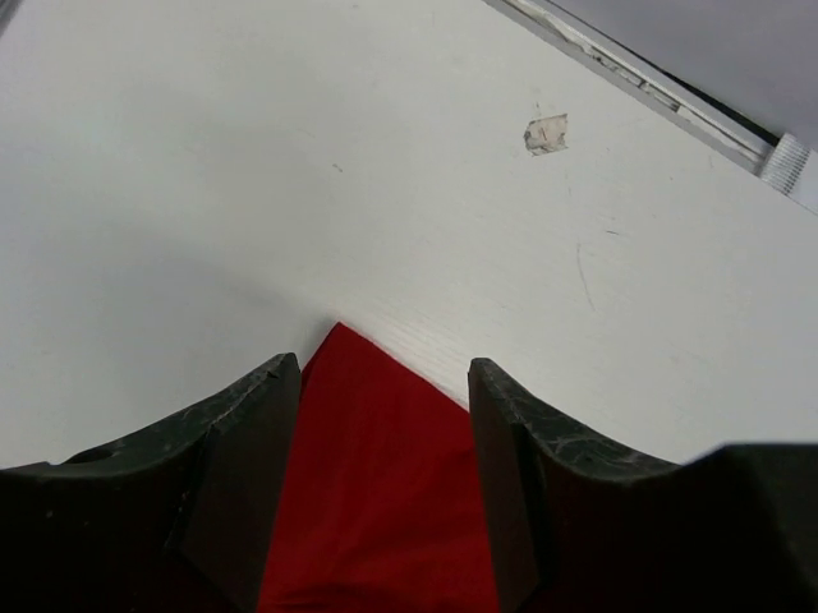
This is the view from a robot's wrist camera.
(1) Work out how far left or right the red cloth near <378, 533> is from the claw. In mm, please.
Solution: 6 left
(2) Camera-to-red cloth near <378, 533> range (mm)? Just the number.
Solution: 265
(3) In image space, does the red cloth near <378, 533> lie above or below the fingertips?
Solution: below
